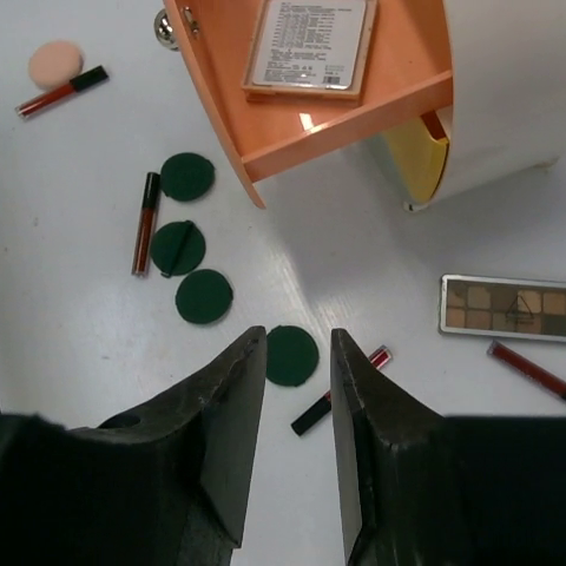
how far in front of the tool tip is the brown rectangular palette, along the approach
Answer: 5.9 in
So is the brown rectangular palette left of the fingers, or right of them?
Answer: right
